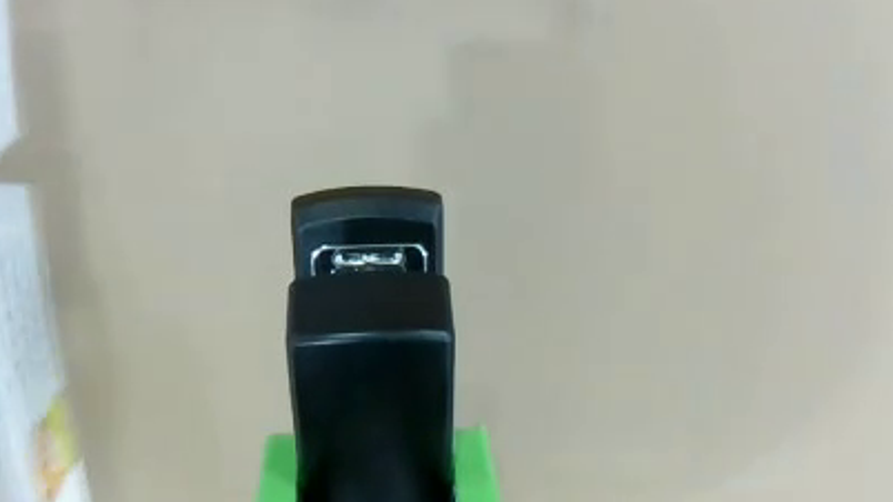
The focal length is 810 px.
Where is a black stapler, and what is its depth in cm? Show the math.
Pixel: (372, 360)
Opposite edges: (299, 448), (452, 444)
Span in pixels = √((452 - 299)² + (448 - 444)²) = 153 px
True span ≈ 2.4 cm
Distance from the camera = focal length · true span / span in pixels = 810 · 2.4 / 153 = 12.7 cm
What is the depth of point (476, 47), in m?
0.304
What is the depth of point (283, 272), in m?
0.347
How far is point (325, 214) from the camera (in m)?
0.149
